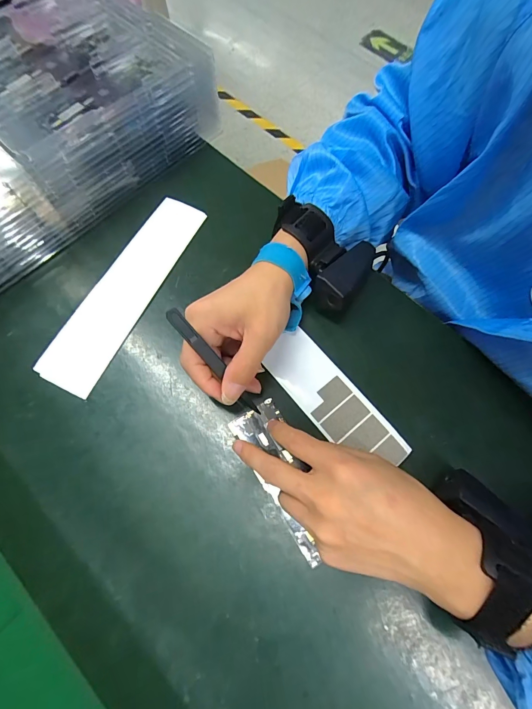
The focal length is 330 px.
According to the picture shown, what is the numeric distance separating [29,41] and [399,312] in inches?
18.45

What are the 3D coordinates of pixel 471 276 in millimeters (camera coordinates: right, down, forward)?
(188, -71, 303)

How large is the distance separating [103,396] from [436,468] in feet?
0.93

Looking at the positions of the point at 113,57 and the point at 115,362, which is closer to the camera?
the point at 115,362

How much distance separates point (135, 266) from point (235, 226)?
11.1 cm

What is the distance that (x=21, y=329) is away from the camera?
1.022ft

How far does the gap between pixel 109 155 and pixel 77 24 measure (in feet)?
0.54

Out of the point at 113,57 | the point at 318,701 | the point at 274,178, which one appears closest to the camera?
the point at 318,701

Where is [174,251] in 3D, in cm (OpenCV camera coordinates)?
(-9.2, -10.4, 33.4)

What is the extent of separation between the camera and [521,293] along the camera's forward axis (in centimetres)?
26.5

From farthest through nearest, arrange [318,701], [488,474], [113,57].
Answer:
[113,57], [488,474], [318,701]

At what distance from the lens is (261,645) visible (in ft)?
0.76

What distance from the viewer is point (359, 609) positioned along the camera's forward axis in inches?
9.49

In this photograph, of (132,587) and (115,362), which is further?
(115,362)

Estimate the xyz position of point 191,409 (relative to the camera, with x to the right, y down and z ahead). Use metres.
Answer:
(-0.064, 0.048, 0.285)

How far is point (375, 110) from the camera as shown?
11.37 inches

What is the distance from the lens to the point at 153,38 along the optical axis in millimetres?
340

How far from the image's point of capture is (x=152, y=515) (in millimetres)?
257

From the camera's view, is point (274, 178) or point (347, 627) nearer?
point (347, 627)

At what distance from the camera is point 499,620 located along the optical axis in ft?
0.59

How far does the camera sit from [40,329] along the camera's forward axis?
0.31 meters

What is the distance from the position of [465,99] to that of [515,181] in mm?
68

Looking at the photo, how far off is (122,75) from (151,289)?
0.22 metres
